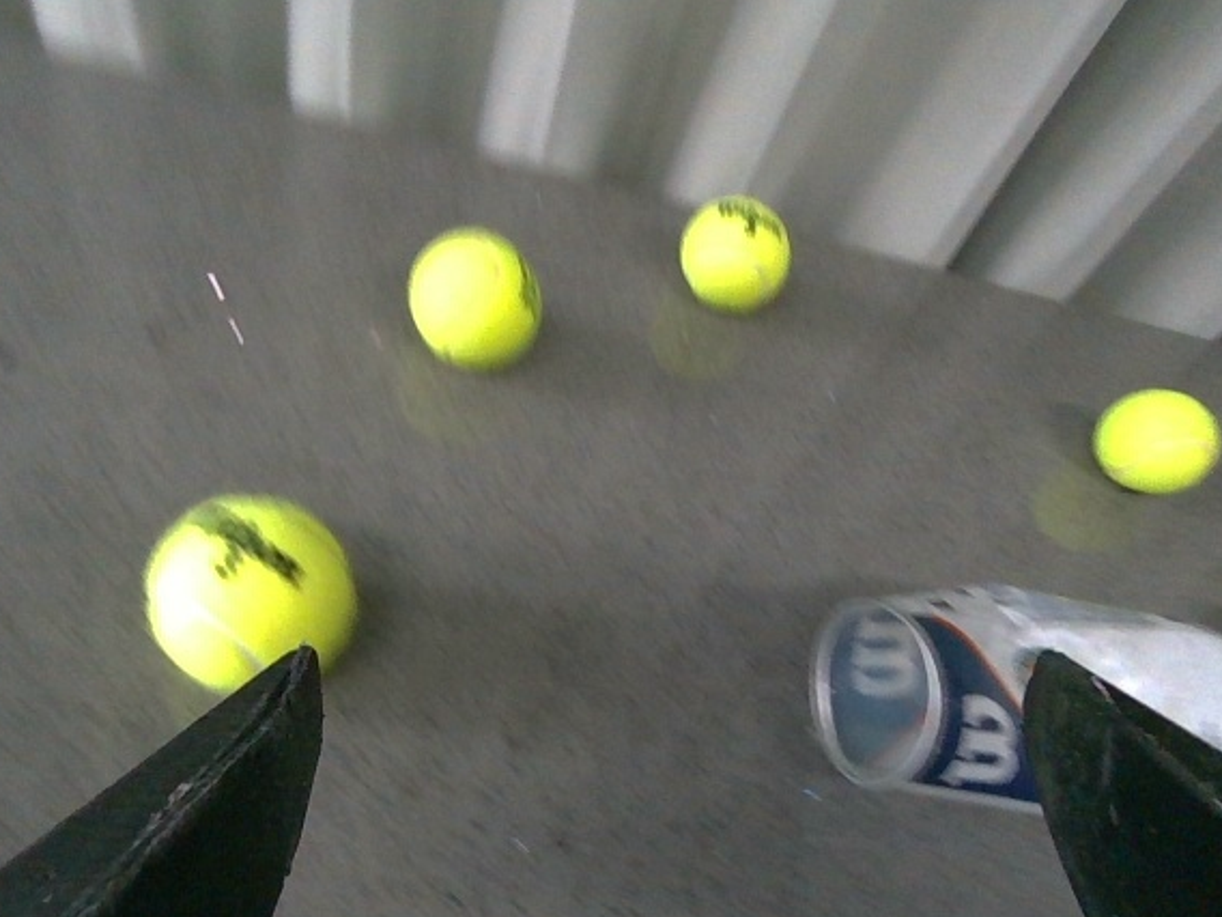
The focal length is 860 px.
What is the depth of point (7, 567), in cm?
32.0
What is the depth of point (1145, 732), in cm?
8.3
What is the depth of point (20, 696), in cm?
29.4
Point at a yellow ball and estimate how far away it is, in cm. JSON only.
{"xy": [250, 580], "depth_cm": 27.8}
